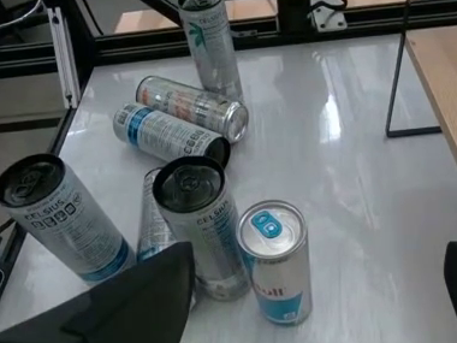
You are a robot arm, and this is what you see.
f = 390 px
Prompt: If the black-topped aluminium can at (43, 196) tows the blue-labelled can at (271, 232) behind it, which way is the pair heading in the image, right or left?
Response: left

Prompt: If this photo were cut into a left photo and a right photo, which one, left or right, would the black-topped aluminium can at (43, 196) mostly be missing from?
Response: right

